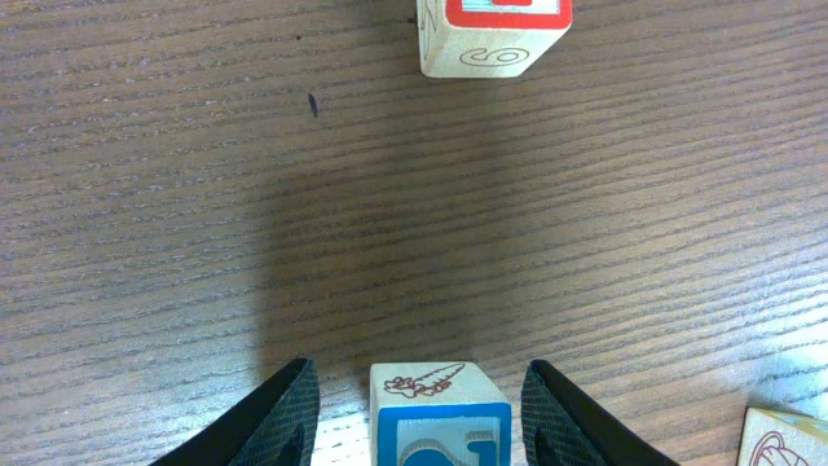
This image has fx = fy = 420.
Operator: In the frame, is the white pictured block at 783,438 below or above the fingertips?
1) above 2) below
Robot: 2) below
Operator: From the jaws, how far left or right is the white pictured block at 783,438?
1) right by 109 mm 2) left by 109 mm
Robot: 1) right by 109 mm
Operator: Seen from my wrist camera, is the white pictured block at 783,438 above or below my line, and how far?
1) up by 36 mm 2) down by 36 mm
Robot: 2) down by 36 mm
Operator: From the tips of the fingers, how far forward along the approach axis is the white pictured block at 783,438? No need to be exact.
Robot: 13 mm
